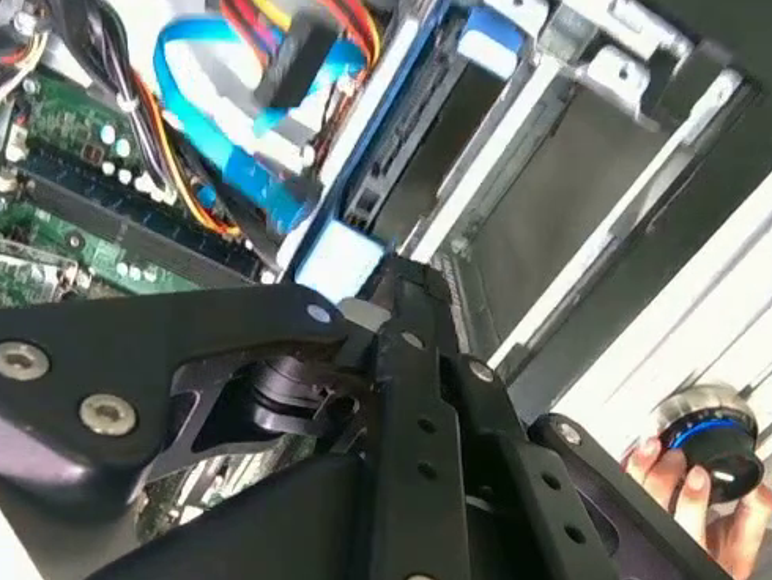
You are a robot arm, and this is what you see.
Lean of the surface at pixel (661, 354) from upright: 90 deg
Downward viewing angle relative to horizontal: 62 deg
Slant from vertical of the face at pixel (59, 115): 87 deg
